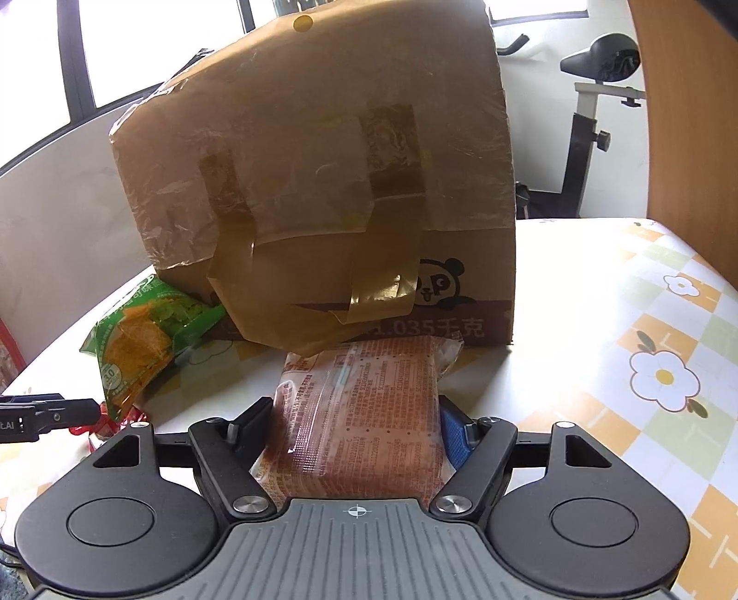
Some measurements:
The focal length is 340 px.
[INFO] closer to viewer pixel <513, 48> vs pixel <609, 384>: Pixel <609, 384>.
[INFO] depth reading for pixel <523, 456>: 8.3 cm.
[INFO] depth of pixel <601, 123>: 72.0 cm.
